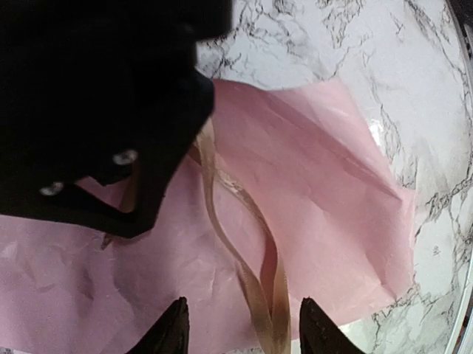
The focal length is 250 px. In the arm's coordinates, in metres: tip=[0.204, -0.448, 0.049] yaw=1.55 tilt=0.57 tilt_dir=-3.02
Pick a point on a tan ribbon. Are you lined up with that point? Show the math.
Tan ribbon: at (271, 322)
Spot straight below the gripper: (248, 293)
Gap right in the image ≈ 0.011 m
Gap up in the image ≈ -0.018 m
Image right, in the arm's axes = (cos(yaw), sin(yaw)) = (cos(1.55), sin(1.55)) = (0.021, 1.000)
Image up, in the arm's axes = (-sin(yaw), cos(yaw)) = (-1.000, 0.021)
Move = gap right * image right + gap up * image up = 0.011 * (0.021, 1.000) + (-0.018) * (-1.000, 0.021) = (0.018, 0.011) m
New position = tip + move = (0.204, -0.448) + (0.018, 0.011) = (0.222, -0.437) m
Distance to move = sqrt(0.018^2 + 0.011^2) = 0.021 m
Lined up (within 0.02 m)? 0.021 >= 0.02, so no
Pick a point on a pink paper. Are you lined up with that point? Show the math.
Pink paper: at (94, 290)
Spot straight below the gripper: (248, 293)
Gap right in the image ≈ -0.091 m
Gap up in the image ≈ -0.007 m
Image right, in the arm's axes = (cos(yaw), sin(yaw)) = (cos(1.55), sin(1.55)) = (0.021, 1.000)
Image up, in the arm's axes = (-sin(yaw), cos(yaw)) = (-1.000, 0.021)
Move = gap right * image right + gap up * image up = -0.091 * (0.021, 1.000) + (-0.007) * (-1.000, 0.021) = (0.005, -0.091) m
New position = tip + move = (0.204, -0.448) + (0.005, -0.091) = (0.209, -0.539) m
Distance to move = sqrt(0.005^2 + (-0.091)^2) = 0.091 m
Lined up (within 0.02 m)? 0.091 >= 0.02, so no
